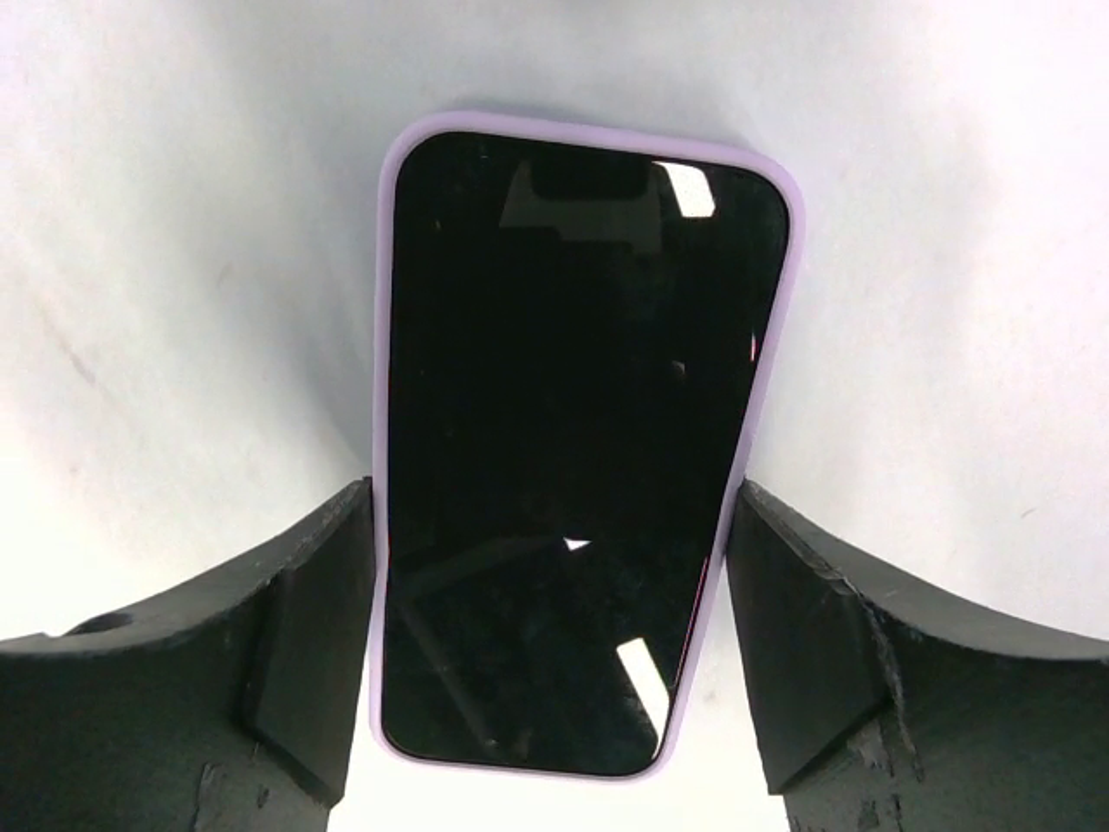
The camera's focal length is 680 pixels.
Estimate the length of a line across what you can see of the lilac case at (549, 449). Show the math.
Physical size ~ 7.6 cm
Opposite edges: (373, 430), (745, 471)
Size in the image = sqrt((745 - 373)**2 + (471 - 430)**2) = 374 px
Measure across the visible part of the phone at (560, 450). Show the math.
Physical size ~ 7.6 cm
Opposite edges: (373, 427), (743, 473)
Size in the image = sqrt((743 - 373)**2 + (473 - 427)**2) = 373 px
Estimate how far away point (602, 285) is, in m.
0.125
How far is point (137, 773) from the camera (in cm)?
6.3
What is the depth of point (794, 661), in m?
0.101
